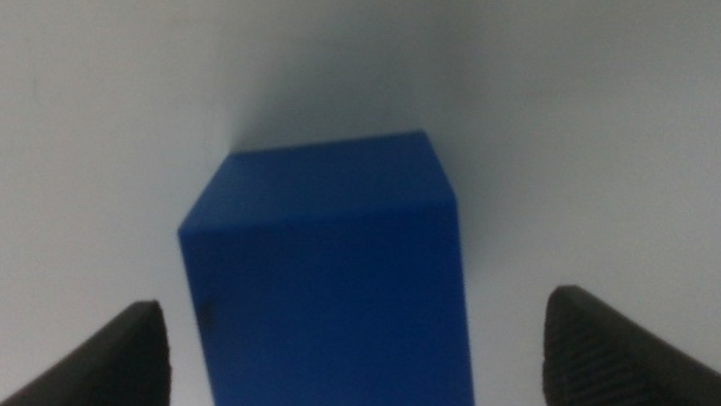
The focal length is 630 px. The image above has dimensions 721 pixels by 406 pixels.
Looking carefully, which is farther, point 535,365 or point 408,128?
point 535,365

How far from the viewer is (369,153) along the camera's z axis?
160 mm

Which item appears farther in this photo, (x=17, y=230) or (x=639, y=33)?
(x=17, y=230)

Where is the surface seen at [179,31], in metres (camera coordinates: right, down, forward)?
(-0.048, -0.045, 0.163)

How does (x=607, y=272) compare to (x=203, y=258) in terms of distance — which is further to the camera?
(x=607, y=272)

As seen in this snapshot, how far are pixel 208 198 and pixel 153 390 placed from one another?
4.3 cm

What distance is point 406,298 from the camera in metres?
0.124

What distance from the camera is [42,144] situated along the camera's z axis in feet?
0.574

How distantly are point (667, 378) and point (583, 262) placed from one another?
0.100 metres

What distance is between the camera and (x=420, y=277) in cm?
12.5

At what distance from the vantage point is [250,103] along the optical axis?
0.553 ft

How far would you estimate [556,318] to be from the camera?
0.113 meters

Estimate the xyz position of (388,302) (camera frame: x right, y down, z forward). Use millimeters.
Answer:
(6, 20, 124)

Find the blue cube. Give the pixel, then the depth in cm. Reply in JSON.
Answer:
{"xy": [329, 280], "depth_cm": 12.2}

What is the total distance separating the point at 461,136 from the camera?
16.9 cm

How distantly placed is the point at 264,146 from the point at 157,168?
31 millimetres

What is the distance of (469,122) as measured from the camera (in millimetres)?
167

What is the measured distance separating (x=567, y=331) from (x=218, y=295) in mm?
64
